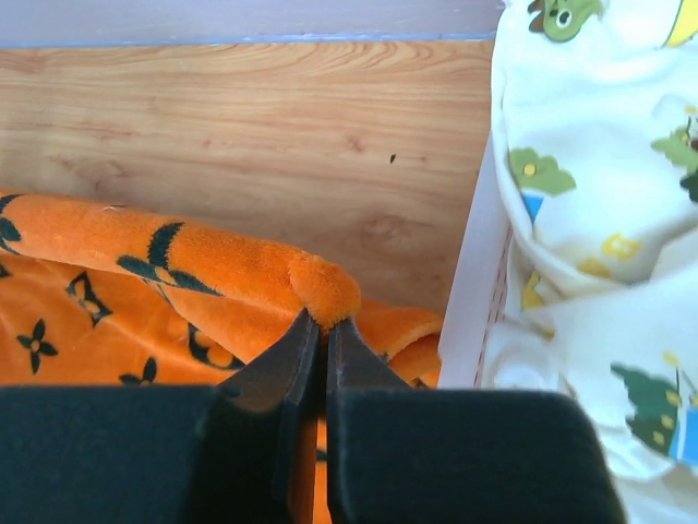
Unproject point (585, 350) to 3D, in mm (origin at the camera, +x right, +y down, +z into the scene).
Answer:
(94, 36, 165)

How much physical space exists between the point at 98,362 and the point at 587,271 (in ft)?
1.319

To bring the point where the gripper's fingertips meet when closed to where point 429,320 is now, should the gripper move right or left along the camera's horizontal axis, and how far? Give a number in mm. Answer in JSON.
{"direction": "right", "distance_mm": 45}

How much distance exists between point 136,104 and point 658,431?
48.9cm

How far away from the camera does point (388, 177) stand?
32.7 centimetres

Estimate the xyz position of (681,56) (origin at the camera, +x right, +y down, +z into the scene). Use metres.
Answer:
(0.119, -0.072, 0.149)

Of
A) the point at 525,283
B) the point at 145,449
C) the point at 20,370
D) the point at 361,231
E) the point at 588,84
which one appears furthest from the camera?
the point at 20,370

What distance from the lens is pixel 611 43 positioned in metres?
0.159

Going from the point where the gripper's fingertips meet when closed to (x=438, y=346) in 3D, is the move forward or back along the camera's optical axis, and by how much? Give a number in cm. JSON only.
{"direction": "forward", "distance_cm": 4.6}

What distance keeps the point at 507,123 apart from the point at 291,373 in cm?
14.2

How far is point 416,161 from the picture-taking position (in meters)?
0.320

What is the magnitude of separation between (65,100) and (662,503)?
0.607m

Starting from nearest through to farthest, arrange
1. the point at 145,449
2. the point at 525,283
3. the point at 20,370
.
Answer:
1. the point at 145,449
2. the point at 525,283
3. the point at 20,370

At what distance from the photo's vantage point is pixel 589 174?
16.1 cm

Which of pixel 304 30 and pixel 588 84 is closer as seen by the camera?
pixel 588 84

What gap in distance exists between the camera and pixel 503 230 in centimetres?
19.0

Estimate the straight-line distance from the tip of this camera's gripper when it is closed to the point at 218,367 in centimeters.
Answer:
22.0

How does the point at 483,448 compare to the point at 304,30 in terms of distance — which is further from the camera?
the point at 304,30

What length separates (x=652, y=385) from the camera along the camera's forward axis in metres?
0.153

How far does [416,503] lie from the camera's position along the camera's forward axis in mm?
29

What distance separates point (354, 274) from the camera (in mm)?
328

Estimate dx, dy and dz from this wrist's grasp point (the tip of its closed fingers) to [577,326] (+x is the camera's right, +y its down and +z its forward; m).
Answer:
(0.098, 0.007, 0.017)

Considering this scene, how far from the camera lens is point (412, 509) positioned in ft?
0.094

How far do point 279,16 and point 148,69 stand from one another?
17.5 centimetres

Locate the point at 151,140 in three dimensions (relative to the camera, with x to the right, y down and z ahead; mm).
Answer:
(-195, -119, 422)

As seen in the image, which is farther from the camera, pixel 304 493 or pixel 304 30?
pixel 304 30

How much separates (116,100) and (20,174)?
16.1 centimetres
